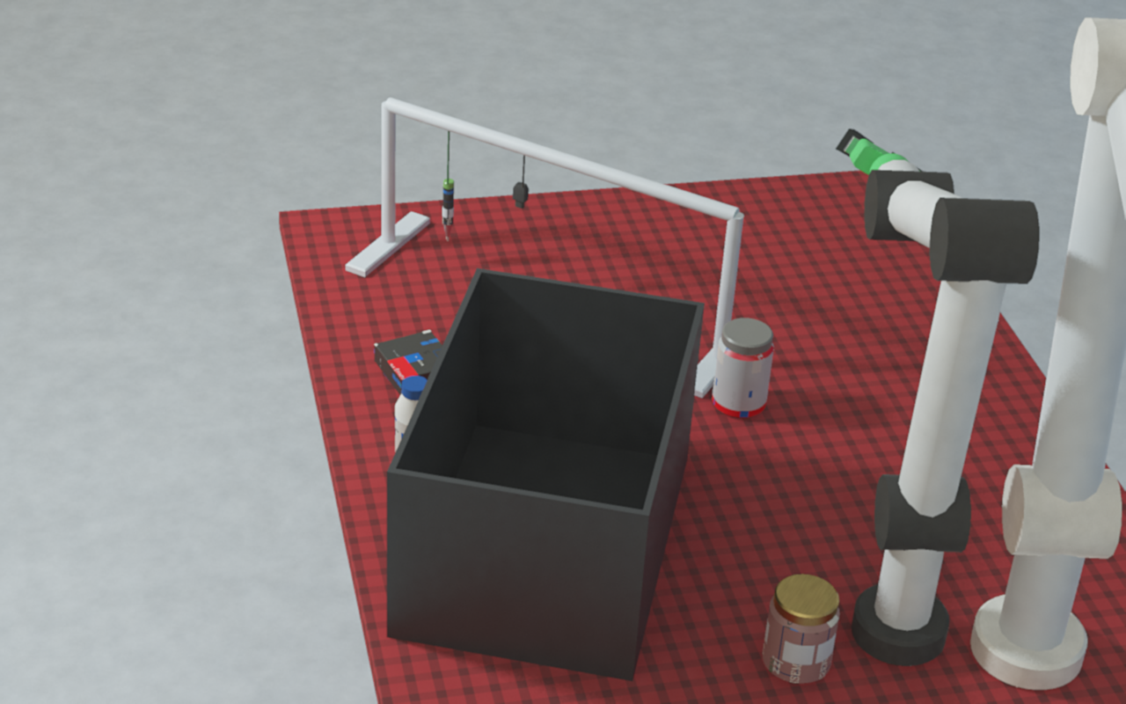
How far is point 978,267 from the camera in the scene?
5.957 feet

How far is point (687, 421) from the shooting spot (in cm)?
228.5

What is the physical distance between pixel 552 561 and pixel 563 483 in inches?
12.88

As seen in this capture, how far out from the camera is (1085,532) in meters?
1.993

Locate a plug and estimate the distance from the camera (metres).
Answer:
(520,194), 2.567 metres

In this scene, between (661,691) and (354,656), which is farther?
(354,656)

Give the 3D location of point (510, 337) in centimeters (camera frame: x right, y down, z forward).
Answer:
(-6.0, -1.7, 233.0)

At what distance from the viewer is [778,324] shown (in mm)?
2626

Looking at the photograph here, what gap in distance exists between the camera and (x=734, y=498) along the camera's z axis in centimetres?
233.0

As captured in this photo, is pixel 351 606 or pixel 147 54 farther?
pixel 147 54

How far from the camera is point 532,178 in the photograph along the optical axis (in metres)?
4.627

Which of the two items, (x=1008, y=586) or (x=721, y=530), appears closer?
(x=1008, y=586)

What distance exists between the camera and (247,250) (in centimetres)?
431.9

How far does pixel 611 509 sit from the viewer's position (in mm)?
1958

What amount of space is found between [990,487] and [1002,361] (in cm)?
26.5

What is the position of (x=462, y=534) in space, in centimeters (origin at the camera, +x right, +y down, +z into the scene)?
(-10.0, 18.1, 201.4)

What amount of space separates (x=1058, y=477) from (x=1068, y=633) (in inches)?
8.79

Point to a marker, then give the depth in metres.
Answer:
[448,206], 2.639 metres

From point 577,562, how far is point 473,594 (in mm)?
122
